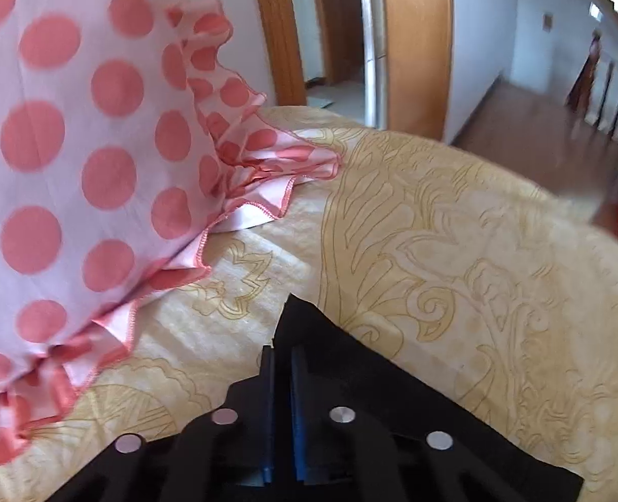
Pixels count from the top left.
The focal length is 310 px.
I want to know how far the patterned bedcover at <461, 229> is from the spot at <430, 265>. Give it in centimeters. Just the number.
3.7

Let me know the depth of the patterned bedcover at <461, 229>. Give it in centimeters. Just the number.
17.0

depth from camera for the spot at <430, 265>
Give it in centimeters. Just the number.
15.4

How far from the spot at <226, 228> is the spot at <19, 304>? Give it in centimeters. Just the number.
12.0

